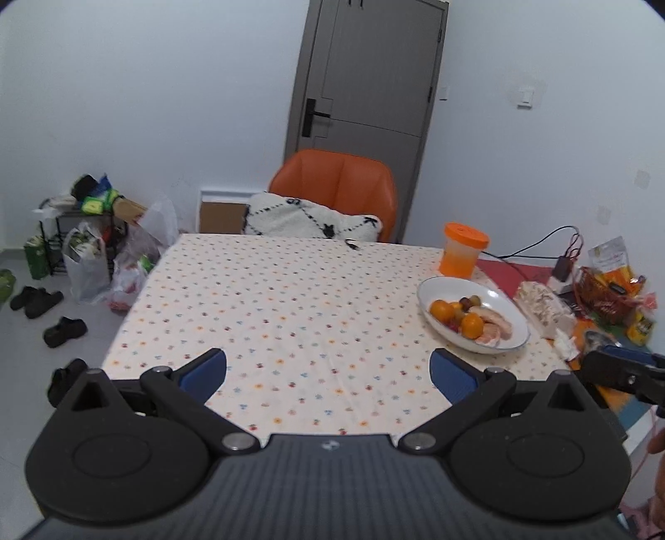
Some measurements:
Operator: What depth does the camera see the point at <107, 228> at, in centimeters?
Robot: 151.6
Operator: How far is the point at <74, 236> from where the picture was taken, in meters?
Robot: 1.351
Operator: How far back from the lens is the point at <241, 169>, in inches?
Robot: 68.3
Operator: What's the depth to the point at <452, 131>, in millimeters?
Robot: 1555
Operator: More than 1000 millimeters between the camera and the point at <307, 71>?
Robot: yes
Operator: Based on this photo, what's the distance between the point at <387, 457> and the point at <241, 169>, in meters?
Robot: 1.896
